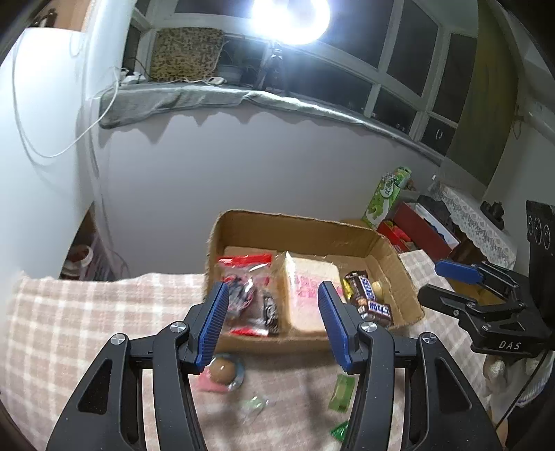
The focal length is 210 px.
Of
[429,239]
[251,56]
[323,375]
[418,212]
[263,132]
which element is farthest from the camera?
[251,56]

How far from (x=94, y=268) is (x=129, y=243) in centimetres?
16.8

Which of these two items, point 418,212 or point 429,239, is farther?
point 418,212

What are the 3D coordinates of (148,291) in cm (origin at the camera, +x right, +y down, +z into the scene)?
(-15.1, 7.4, 22.0)

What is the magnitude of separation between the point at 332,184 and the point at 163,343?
0.784 metres

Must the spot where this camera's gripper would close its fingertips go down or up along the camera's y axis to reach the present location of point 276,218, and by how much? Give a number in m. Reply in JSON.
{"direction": "up", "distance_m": 0.052}

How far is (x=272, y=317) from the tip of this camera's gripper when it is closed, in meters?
0.089

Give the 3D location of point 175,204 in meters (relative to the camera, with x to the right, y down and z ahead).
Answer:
(-0.305, -0.084, 0.617)

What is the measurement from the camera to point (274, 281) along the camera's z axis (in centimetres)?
24.6

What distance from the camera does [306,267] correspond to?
0.840 feet

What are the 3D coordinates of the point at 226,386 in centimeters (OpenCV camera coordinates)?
(-4.5, 15.0, 16.3)

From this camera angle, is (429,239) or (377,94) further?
(377,94)

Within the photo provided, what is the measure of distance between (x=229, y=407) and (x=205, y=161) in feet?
1.891

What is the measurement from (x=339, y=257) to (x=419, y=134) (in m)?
2.071

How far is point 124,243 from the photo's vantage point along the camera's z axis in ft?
2.074

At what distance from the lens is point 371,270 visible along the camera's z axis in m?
0.327

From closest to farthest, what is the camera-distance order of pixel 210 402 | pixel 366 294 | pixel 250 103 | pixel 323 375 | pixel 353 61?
pixel 210 402 → pixel 323 375 → pixel 366 294 → pixel 250 103 → pixel 353 61

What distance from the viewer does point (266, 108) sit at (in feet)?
1.719

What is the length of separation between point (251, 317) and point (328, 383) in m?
0.120

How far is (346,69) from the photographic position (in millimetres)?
1118

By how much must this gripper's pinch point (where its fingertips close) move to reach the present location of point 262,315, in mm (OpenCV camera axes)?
(-10, 45, 59)

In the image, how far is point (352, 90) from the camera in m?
1.247

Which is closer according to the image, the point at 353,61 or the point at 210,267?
the point at 210,267

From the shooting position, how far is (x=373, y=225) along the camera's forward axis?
0.913 metres

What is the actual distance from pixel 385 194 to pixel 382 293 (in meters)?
0.706

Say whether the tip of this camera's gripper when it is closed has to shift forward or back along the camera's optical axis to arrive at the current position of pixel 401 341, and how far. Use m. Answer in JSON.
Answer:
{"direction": "back", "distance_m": 0.065}

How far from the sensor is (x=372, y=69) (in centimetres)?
113.4
